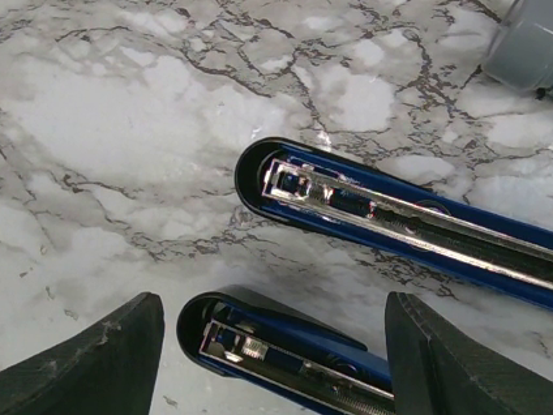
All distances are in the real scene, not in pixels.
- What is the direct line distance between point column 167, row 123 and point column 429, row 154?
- 0.100m
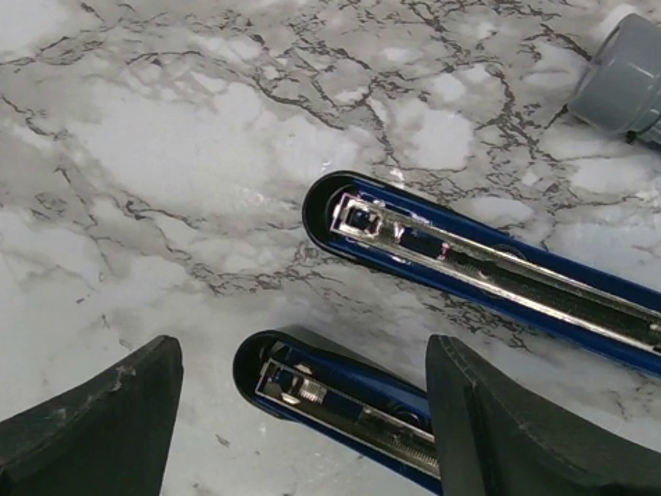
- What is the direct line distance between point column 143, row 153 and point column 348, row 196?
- 0.091m
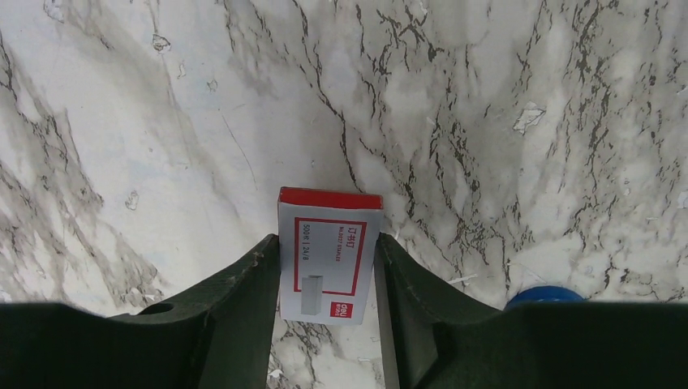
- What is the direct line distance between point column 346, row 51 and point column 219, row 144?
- 0.068m
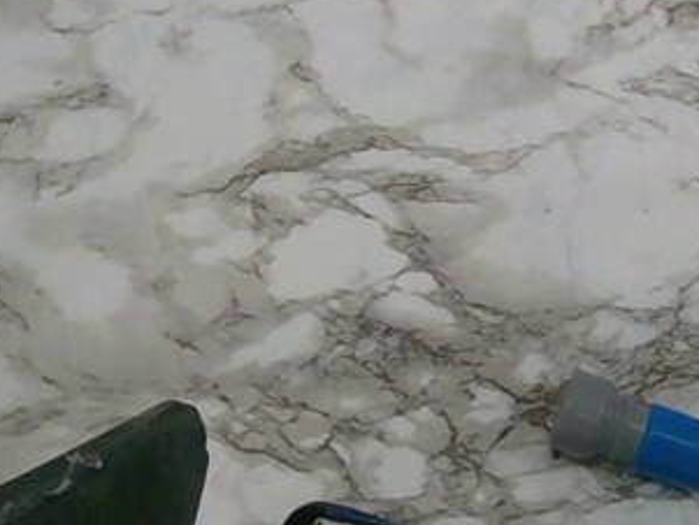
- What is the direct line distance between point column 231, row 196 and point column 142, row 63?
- 0.082m
